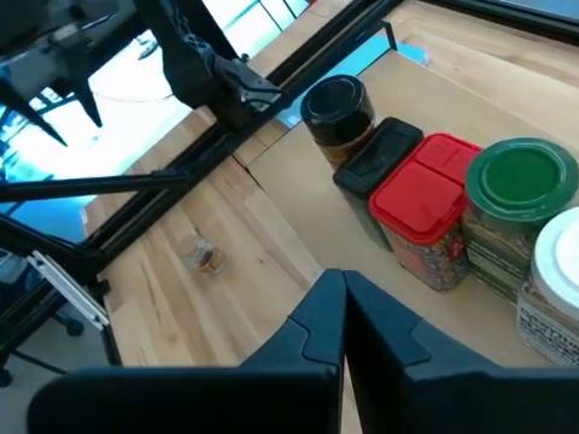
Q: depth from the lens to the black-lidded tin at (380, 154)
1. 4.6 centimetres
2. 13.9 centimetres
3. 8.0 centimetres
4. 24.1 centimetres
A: 4. 24.1 centimetres
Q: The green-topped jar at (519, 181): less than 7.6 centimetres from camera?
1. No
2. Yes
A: 1. No
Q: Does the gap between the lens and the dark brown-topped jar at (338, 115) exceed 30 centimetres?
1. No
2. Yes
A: 1. No
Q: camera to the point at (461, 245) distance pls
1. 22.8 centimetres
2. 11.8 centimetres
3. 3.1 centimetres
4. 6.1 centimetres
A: 1. 22.8 centimetres
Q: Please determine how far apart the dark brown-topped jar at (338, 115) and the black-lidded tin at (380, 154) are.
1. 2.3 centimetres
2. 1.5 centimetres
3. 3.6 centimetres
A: 3. 3.6 centimetres
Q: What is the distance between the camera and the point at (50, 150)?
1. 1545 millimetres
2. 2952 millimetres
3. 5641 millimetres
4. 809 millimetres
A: 2. 2952 millimetres
